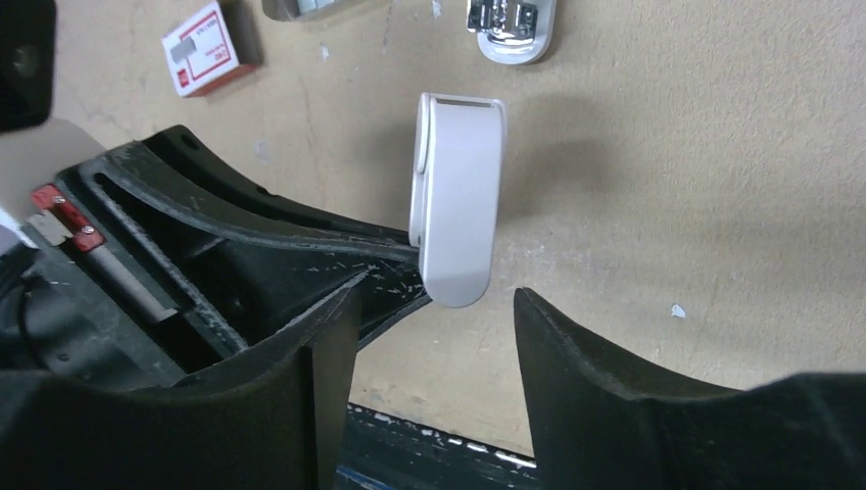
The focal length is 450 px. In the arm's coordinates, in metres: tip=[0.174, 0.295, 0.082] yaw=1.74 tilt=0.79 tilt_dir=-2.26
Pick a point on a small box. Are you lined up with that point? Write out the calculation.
Small box: at (211, 48)
Spot straight below the gripper: (523, 243)
Offset right in the image ~ -0.189 m
Offset up in the image ~ 0.092 m
Image right, in the arm's axes = (cos(yaw), sin(yaw)) = (cos(1.74), sin(1.74)) = (-0.168, 0.986)
Image up, in the arm's axes = (-sin(yaw), cos(yaw)) = (-0.986, -0.168)
Move = offset right * image right + offset up * image up = -0.189 * (-0.168, 0.986) + 0.092 * (-0.986, -0.168) = (-0.059, -0.202) m
New position = tip + move = (0.174, 0.295) + (-0.059, -0.202) = (0.115, 0.093) m
Distance to move = sqrt((-0.059)**2 + (-0.202)**2) = 0.210 m
Lined up (within 0.02 m)? 0.210 >= 0.02, so no
